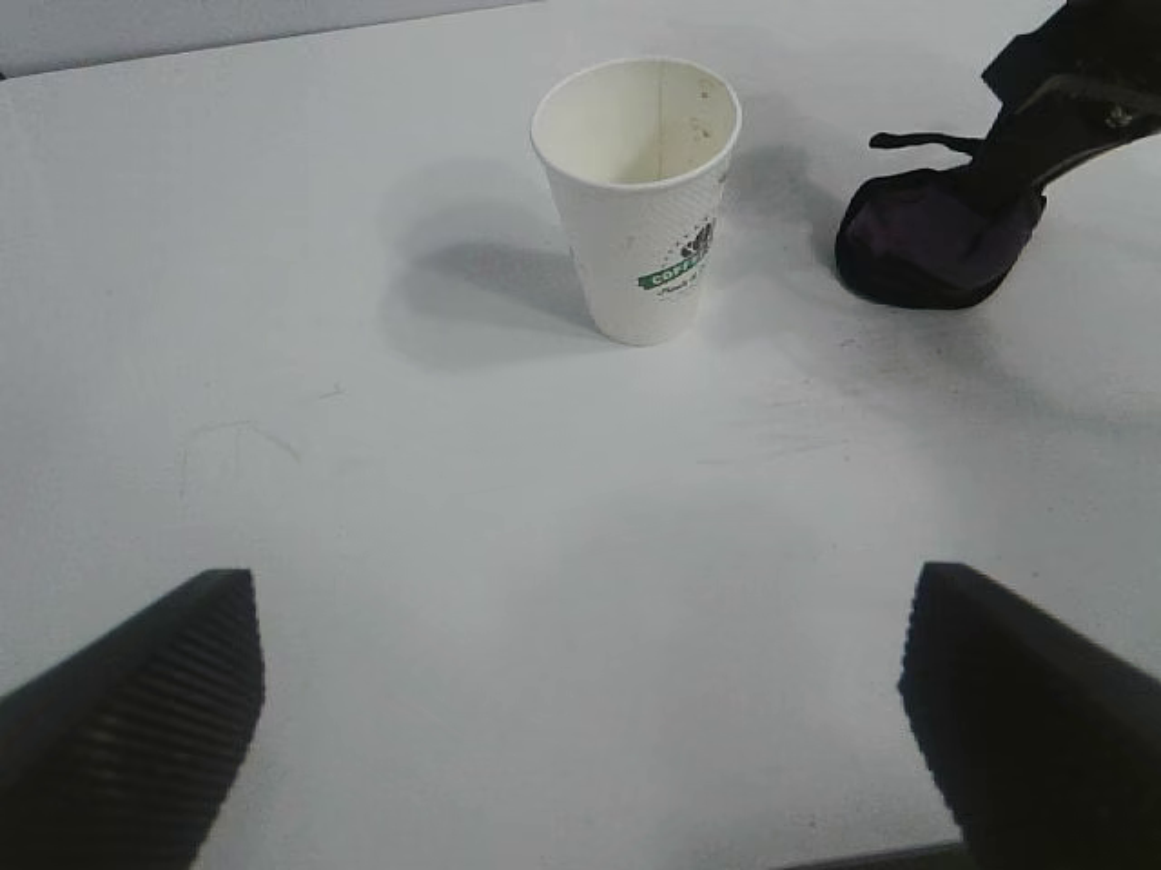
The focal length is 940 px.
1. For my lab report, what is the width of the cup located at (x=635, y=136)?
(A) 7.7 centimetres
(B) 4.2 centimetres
A
